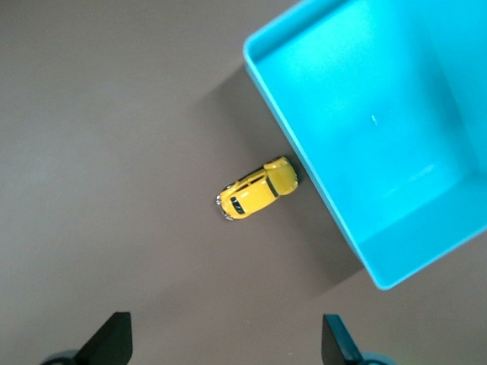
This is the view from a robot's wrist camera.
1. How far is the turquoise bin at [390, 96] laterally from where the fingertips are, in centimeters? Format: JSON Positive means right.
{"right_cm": 19.7}
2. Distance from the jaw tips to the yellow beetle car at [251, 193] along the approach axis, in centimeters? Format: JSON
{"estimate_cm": 24.9}
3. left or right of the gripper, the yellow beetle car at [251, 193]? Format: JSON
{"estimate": "right"}
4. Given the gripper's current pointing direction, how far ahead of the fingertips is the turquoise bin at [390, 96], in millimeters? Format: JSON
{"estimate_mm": 283}
